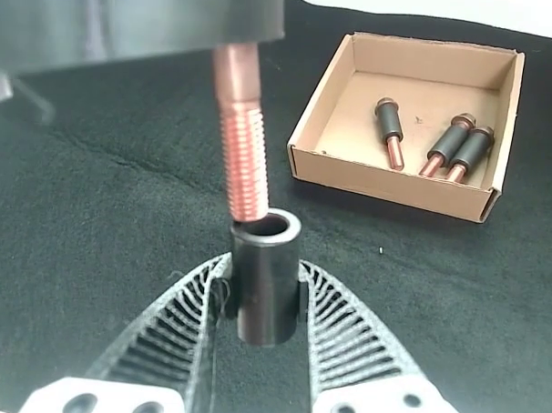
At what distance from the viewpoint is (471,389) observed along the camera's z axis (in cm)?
24.5

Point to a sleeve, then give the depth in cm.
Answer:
[268,302], 11.9 cm

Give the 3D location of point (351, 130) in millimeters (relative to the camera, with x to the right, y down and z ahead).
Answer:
(66, -67, 363)

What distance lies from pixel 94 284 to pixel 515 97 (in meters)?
0.346

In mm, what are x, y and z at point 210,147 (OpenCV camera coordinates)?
(-60, -55, 383)

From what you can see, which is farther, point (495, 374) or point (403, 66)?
point (403, 66)

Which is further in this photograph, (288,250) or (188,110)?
(188,110)

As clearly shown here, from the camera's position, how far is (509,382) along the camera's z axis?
0.244 metres

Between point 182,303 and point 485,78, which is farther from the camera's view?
point 485,78

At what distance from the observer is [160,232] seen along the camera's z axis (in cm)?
33.5

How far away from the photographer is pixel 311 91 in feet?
1.334

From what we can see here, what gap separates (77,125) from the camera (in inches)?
16.92

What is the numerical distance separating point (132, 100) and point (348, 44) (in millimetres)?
231

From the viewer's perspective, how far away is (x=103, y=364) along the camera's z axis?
0.084m

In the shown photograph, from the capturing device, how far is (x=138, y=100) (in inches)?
17.30

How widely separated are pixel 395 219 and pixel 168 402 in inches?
10.64

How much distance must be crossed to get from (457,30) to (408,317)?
30.8cm

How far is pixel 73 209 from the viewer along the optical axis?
0.363m
